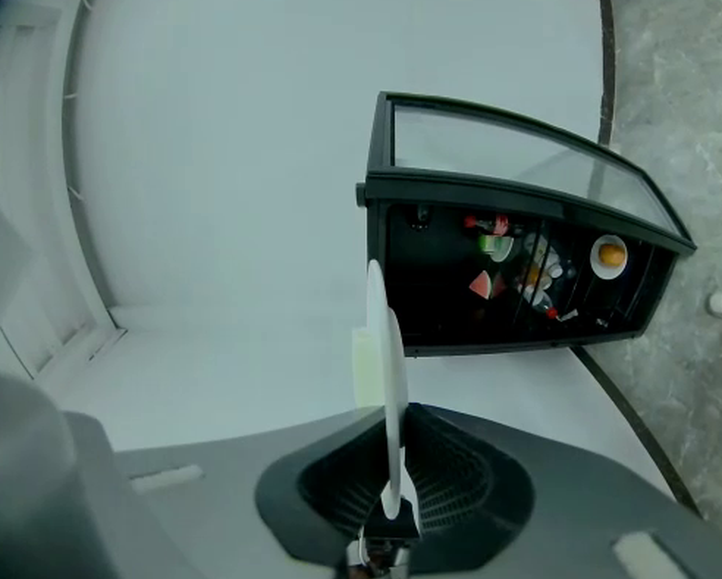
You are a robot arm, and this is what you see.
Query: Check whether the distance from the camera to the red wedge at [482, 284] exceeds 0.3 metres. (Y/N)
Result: Y.
